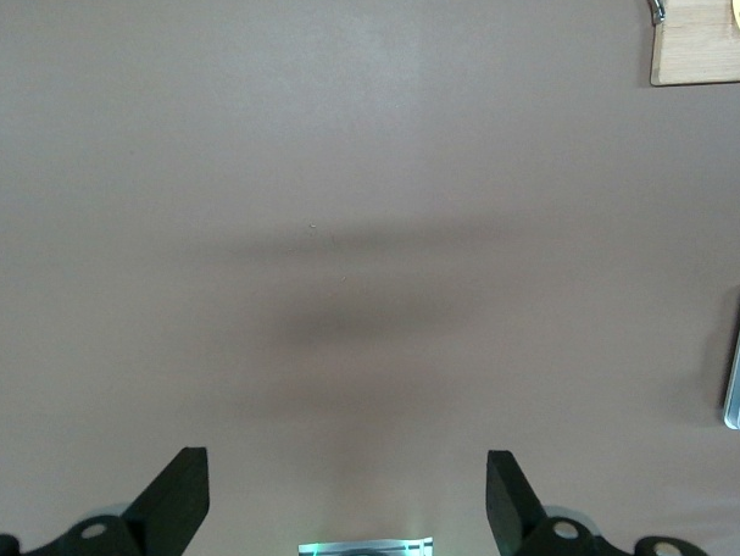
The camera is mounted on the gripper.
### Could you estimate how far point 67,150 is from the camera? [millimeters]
514 millimeters

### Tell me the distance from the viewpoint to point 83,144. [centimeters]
51.2 centimeters

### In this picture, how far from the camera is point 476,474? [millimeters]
649 millimeters

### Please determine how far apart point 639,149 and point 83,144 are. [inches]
24.2 inches

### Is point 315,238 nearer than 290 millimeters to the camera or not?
Nope

